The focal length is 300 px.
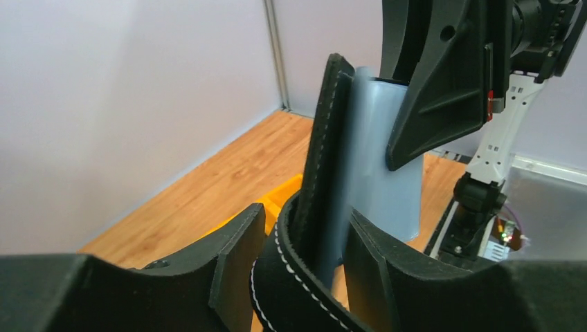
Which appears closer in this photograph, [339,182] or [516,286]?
[516,286]

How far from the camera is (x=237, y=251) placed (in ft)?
0.313

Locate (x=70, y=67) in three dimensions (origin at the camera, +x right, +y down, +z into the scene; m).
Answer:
(-0.492, -0.219, 0.635)

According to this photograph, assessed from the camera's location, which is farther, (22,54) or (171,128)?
(171,128)

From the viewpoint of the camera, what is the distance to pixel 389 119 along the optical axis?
162 mm

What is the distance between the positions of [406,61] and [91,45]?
0.732 m

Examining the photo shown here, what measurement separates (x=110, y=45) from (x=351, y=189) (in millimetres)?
767

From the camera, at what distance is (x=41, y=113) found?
618 mm

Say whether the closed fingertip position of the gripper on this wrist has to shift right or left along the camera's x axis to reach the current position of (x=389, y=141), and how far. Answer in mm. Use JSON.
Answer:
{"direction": "right", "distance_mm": 50}

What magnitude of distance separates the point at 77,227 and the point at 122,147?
22.5 cm

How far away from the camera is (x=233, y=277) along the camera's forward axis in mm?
90

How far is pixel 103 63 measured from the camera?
26.86 inches

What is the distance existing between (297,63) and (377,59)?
12.36 inches

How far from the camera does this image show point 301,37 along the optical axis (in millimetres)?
1016

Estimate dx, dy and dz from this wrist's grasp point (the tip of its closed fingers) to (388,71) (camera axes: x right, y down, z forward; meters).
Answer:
(0.058, -0.080, 0.040)

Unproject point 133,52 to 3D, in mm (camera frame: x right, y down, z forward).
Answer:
(-406, -286, 728)

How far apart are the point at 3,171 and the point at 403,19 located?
0.785 m

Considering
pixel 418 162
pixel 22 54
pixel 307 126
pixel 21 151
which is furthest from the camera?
pixel 307 126

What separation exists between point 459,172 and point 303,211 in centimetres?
79.8

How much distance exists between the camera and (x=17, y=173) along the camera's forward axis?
0.616 meters

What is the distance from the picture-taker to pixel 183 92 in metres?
0.865

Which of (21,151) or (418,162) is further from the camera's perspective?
(21,151)

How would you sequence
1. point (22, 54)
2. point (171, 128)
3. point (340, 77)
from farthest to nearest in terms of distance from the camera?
point (171, 128) → point (22, 54) → point (340, 77)

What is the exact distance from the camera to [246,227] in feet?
0.356

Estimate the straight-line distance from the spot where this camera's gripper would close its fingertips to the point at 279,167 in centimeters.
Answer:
76.4

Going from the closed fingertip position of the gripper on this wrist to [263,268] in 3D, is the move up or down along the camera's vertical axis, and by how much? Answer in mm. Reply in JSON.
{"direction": "down", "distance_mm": 21}

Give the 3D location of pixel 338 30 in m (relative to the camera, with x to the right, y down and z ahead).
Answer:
(0.124, -0.430, 0.920)
